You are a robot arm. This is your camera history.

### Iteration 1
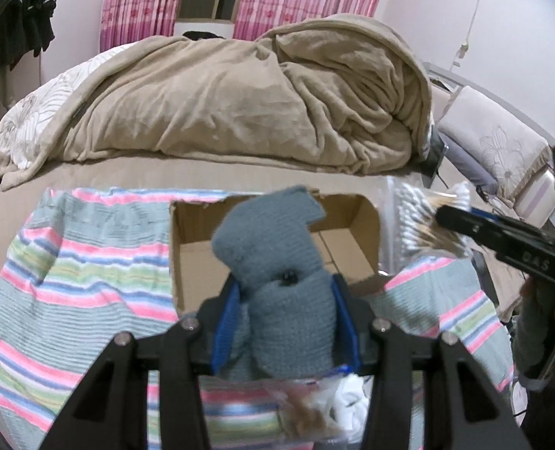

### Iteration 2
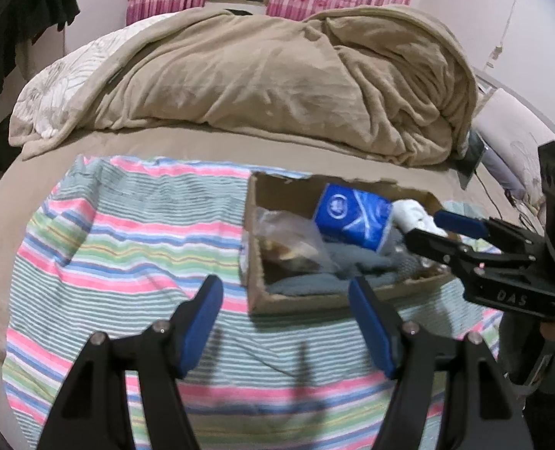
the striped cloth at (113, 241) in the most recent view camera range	222 millimeters.
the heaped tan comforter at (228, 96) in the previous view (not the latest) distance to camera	407 millimeters.
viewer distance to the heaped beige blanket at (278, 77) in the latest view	372 millimeters.
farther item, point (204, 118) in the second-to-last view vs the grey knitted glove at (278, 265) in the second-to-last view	Point (204, 118) in the second-to-last view.
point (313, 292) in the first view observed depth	99 millimeters.
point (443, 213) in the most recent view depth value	188 millimeters.
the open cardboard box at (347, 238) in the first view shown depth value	340 millimeters.
